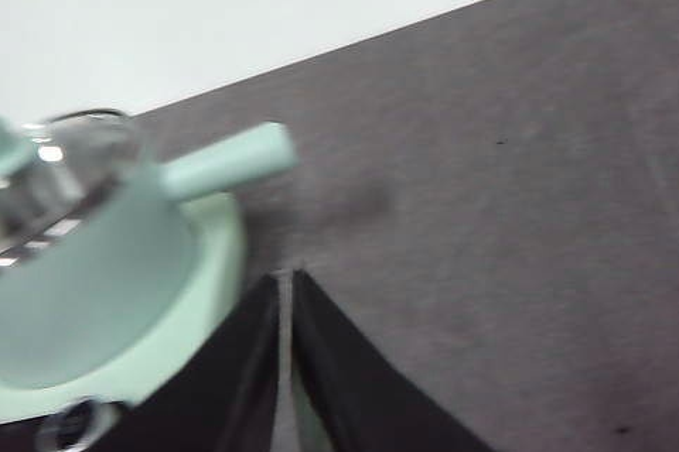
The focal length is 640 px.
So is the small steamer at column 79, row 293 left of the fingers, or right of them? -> Left.
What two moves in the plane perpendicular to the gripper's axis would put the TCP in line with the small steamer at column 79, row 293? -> 107 mm to the left and 124 mm down.
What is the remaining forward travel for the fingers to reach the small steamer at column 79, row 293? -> 182 mm.
